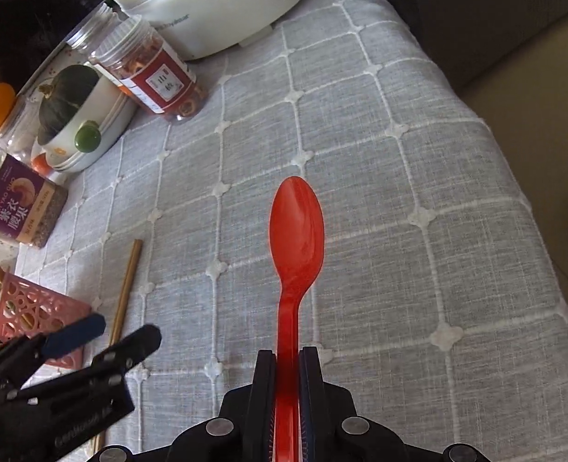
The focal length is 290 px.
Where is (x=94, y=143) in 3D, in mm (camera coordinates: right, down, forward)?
(-211, -102, 326)

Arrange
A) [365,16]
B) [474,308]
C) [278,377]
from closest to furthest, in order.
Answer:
[278,377] → [474,308] → [365,16]

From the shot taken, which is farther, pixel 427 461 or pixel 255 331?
pixel 255 331

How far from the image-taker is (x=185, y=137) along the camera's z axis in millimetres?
332

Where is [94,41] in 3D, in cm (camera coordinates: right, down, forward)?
(-19.9, -20.7, 27.5)

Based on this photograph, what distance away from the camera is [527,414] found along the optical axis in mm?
117

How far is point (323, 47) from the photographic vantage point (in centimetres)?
30.0

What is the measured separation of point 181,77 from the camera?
31.0 centimetres

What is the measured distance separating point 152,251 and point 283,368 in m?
0.21

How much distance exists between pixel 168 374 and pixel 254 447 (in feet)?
0.61

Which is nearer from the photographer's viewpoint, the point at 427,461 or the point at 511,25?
the point at 427,461

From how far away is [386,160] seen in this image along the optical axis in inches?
8.65

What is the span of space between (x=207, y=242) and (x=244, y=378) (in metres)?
0.11

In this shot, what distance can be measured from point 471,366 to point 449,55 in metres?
0.51

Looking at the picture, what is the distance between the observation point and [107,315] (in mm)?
277

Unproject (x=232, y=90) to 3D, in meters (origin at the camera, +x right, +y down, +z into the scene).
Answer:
(-0.054, -0.148, 0.329)

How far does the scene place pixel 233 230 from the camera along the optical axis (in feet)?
0.83

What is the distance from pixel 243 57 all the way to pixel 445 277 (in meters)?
0.32

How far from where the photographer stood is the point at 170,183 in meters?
0.31

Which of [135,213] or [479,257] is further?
[135,213]

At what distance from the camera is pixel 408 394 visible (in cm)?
15.2

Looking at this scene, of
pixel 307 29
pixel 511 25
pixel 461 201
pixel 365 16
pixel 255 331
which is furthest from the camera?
pixel 511 25

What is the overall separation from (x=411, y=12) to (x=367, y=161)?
0.35 meters
